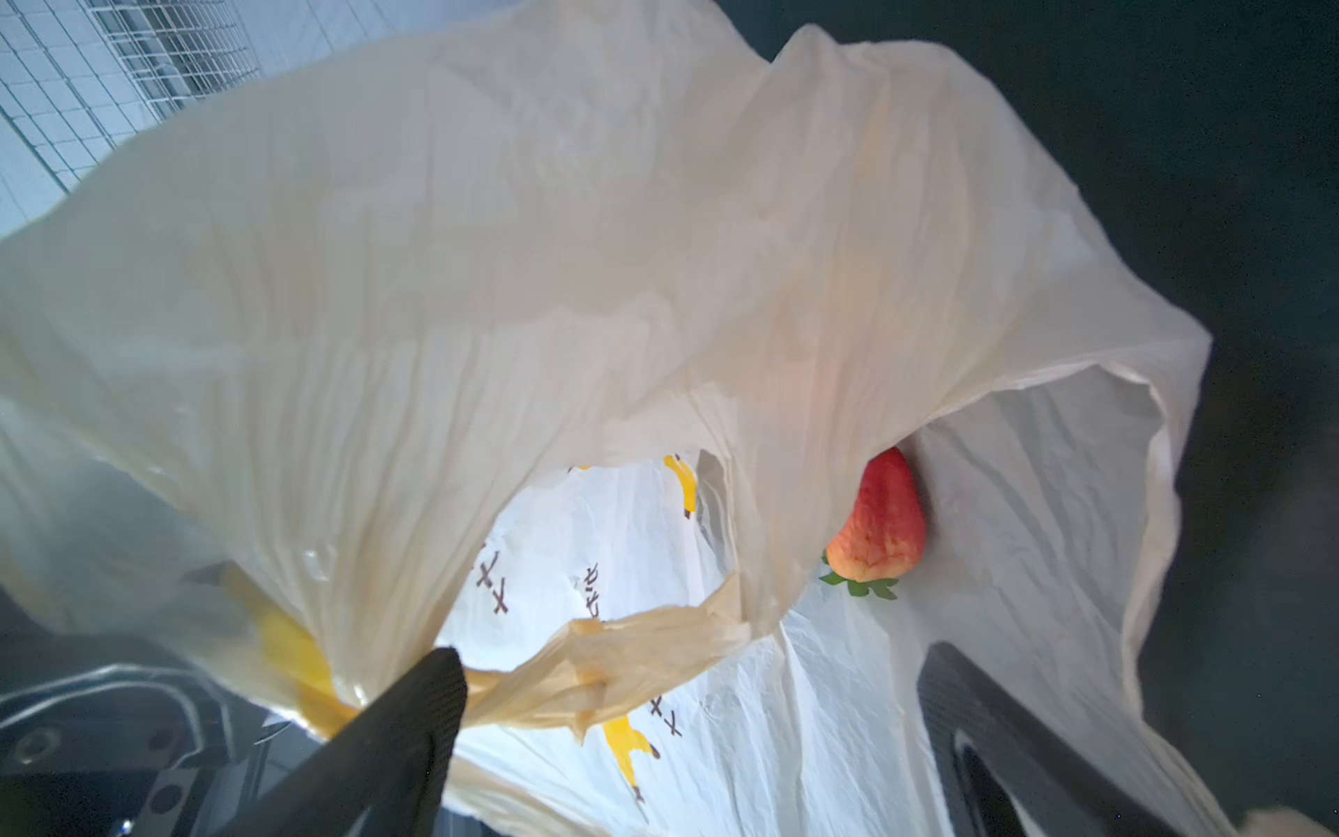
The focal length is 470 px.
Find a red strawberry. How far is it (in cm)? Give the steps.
Pixel: (880, 521)
Endpoints: (860, 581), (912, 473)
Apparent span = sqrt((912 - 860)**2 + (581 - 473)**2) = 120 px
Real span ~ 5.7 cm
Depth = focal length * real span / apparent span = 470 * 5.7 / 120 = 22.3 cm
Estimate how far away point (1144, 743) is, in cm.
17.7
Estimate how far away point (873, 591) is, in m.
0.274
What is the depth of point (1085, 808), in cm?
6.0
